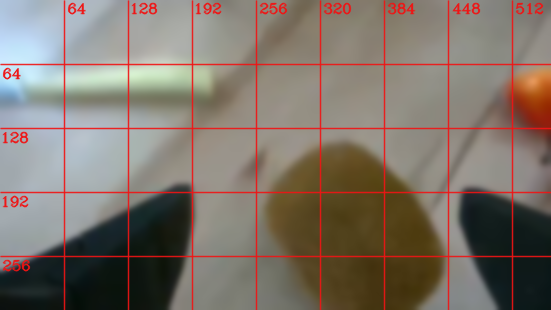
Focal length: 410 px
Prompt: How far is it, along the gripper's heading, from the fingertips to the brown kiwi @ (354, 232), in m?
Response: 0.022 meters

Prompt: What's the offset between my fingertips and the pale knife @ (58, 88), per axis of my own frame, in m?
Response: 0.140 meters left / 0.003 meters up / 0.120 meters forward

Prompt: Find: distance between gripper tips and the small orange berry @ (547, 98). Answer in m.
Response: 0.141 meters

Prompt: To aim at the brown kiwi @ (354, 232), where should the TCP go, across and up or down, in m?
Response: 0.011 meters right / 0.024 meters down

